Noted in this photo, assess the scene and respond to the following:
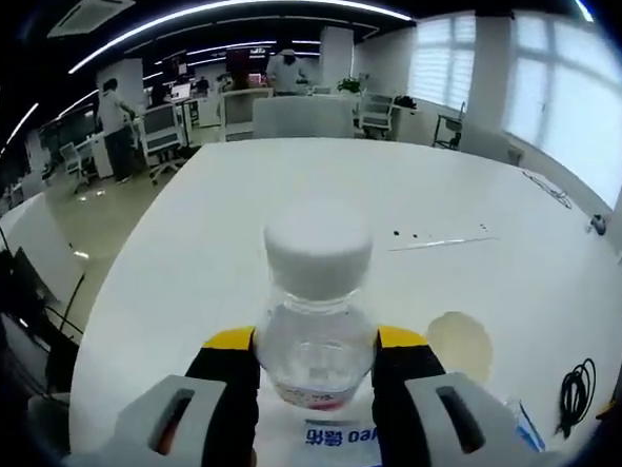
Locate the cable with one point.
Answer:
(575,386)

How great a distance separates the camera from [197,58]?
294.5 centimetres

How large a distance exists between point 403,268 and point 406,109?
124.00 inches

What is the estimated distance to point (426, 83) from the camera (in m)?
2.85

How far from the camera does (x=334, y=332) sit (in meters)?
0.07

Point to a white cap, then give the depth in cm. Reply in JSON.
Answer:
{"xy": [318, 259], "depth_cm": 5.4}

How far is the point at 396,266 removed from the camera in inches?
11.39

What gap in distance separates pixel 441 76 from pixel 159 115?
4060 millimetres

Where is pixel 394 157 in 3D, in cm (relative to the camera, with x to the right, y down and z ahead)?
(26.6, -24.3, 65.1)

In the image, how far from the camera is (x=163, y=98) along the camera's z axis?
6.064 feet

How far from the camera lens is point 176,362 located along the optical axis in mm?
170

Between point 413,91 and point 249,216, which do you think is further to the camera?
point 413,91

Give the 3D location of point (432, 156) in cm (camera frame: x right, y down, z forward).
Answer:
(45.8, -29.1, 71.9)

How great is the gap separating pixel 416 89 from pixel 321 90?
181.0cm

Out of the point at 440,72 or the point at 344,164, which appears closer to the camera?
the point at 344,164

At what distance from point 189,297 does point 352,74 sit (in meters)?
6.45

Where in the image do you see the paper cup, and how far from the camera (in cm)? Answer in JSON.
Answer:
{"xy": [459, 344], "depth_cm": 12.0}

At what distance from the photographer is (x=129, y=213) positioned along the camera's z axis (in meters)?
1.74

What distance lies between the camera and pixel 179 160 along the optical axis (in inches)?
97.32

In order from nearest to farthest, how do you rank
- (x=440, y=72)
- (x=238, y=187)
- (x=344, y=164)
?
(x=238, y=187) → (x=344, y=164) → (x=440, y=72)
